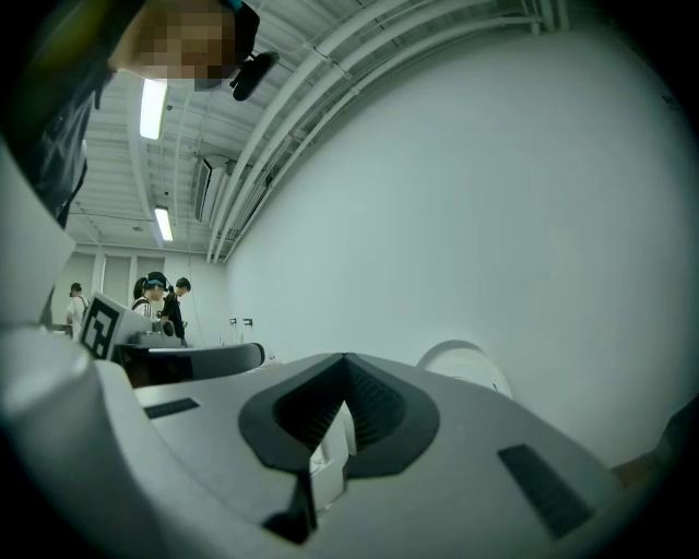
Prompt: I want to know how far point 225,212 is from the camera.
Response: It's roughly 198.0 centimetres from the lens.

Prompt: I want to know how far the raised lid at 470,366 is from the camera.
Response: It's roughly 44.9 centimetres from the lens.

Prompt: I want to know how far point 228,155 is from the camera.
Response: It's roughly 135.5 centimetres from the lens.

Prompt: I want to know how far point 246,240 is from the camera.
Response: It's roughly 236.0 centimetres from the lens.

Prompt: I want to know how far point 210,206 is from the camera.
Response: It's roughly 180.7 centimetres from the lens.

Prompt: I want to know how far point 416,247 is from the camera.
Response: It's roughly 66.3 centimetres from the lens.

